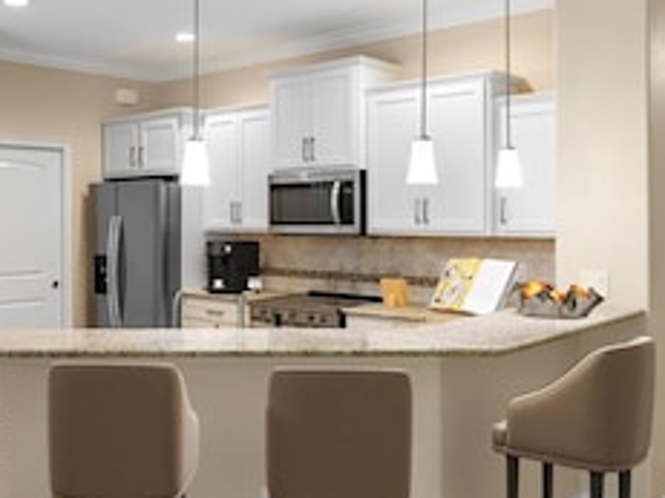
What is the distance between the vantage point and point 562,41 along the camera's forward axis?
419 cm

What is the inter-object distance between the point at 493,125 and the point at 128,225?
107 inches

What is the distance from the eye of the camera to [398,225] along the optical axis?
529cm

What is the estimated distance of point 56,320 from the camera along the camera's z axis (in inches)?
248

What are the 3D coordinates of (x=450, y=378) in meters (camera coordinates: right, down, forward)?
(0.41, 0.47, 3.19)

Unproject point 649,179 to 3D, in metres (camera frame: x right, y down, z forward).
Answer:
(1.36, -0.31, 3.98)

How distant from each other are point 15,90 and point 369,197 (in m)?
2.75

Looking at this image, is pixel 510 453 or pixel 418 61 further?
pixel 418 61

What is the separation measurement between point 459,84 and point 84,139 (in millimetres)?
3068

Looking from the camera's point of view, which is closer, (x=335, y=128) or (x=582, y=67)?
(x=582, y=67)

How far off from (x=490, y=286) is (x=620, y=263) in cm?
97

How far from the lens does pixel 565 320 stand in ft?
12.0

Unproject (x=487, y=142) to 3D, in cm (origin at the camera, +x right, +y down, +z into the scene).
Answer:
(83, -60, 491)

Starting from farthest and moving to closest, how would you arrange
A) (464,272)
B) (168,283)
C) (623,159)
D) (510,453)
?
(168,283) > (464,272) > (623,159) > (510,453)

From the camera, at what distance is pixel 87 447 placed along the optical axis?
7.60ft

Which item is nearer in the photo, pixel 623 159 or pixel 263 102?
pixel 623 159

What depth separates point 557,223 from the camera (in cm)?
426

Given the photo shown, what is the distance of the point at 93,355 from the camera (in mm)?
2738

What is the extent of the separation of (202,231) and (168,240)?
38 centimetres

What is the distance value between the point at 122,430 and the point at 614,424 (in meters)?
1.64

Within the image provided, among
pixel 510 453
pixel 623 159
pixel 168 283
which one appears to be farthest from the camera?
pixel 168 283

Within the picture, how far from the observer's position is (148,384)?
90.9 inches

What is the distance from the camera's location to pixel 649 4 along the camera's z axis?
13.0 feet
